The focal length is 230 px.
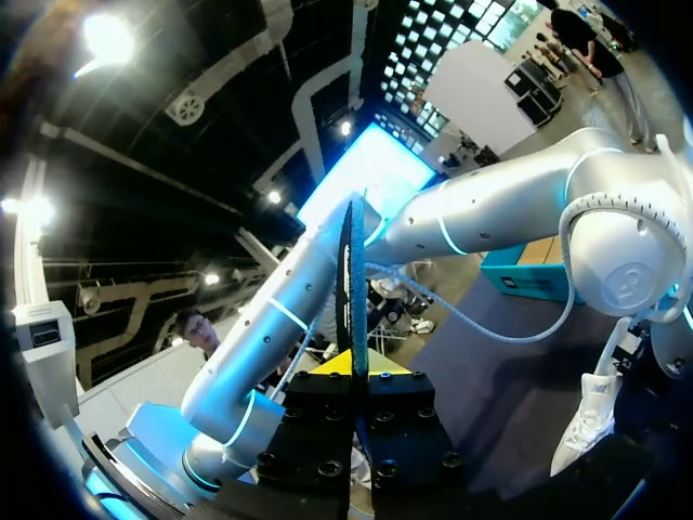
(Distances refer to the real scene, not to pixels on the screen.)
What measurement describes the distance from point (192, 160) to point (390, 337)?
5.074m

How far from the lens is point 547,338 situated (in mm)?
406

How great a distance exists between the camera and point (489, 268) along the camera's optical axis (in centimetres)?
63.5

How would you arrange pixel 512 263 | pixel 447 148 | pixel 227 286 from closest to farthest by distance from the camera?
pixel 512 263, pixel 447 148, pixel 227 286

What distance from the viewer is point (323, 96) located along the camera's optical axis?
4.611 m

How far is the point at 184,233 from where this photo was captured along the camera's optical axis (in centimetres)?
421.4

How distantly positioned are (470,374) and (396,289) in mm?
2591

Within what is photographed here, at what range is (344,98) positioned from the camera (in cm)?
509.0

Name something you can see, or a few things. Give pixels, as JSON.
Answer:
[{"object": "insole", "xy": [354, 282]}, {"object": "shoe", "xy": [590, 416]}, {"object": "shoebox", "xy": [520, 265]}]

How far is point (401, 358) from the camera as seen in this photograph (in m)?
2.615

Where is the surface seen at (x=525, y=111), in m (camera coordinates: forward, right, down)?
(3.173, 3.652, -3.460)

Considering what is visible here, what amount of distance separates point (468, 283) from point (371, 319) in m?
1.274

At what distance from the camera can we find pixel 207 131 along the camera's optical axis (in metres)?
3.249

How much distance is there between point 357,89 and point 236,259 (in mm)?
6168

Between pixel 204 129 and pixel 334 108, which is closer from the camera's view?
pixel 204 129

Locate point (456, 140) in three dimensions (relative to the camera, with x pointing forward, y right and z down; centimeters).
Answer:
(533.0, 267.0, -355.6)

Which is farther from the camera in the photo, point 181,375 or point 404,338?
point 181,375

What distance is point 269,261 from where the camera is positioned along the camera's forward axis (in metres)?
6.025
